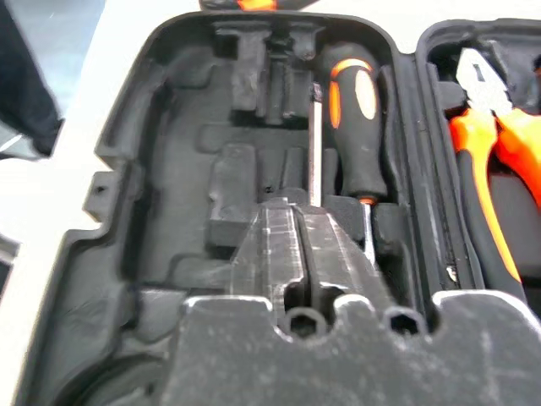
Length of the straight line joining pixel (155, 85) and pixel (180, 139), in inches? 1.2 inches.
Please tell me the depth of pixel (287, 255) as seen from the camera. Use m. 0.071 meters.
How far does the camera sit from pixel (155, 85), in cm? 17.4 centimeters.
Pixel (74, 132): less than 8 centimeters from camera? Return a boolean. False
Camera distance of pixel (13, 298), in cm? 14.7 centimeters.
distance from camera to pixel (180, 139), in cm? 17.5 centimeters.
